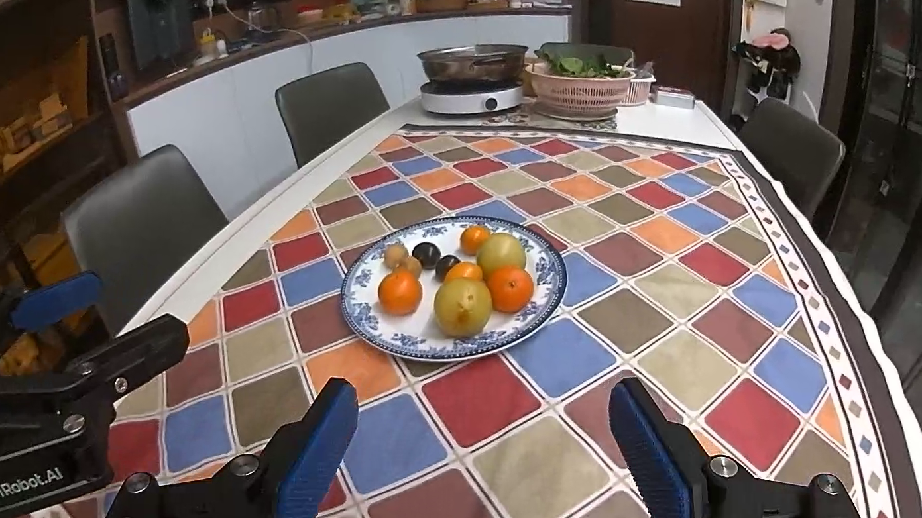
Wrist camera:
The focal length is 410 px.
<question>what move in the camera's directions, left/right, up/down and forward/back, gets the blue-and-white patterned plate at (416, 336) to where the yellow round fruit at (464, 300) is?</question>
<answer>4.1cm to the right, 3.2cm up and 1.9cm back</answer>
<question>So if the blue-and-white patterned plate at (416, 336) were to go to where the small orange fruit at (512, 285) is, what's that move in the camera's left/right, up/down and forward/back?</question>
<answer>8.0cm to the right, 4.3cm up and 0.6cm forward</answer>
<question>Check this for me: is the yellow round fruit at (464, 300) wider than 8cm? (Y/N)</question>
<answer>N</answer>
